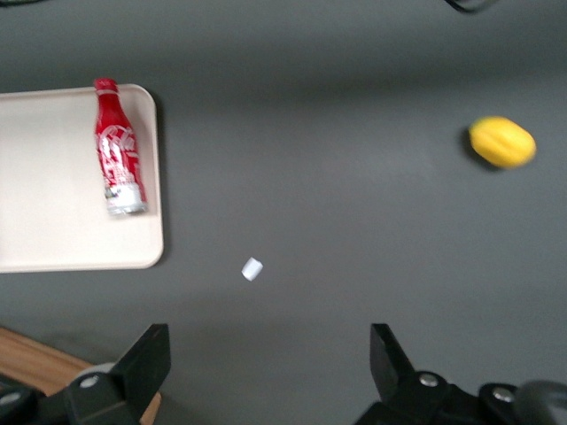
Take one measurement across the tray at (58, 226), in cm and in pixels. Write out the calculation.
Physical size ≈ 27.4 cm
Edges: (76, 88), (82, 269)
Size in pixels = √((82 - 76)² + (269 - 88)²) = 181 px
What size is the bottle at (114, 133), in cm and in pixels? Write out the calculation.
Physical size ≈ 18.9 cm
Edges: (105, 78), (128, 212)
Size in pixels = √((128 - 105)² + (212 - 78)²) = 136 px
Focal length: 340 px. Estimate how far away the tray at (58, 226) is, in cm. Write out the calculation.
Distance = focal length · physical size / size in pixels = 340 · 27.4 / 181 = 51.5 cm
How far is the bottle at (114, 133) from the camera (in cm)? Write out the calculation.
Distance = focal length · physical size / size in pixels = 340 · 18.9 / 136 = 47.2 cm
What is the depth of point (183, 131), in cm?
50.4
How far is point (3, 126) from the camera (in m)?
0.518
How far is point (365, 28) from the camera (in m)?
0.485
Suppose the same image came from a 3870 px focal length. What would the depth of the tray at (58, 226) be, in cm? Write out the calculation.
Distance = focal length · physical size / size in pixels = 3870 · 27.4 / 181 = 585.8 cm
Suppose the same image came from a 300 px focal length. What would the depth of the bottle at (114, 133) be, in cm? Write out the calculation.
Distance = focal length · physical size / size in pixels = 300 · 18.9 / 136 = 41.7 cm
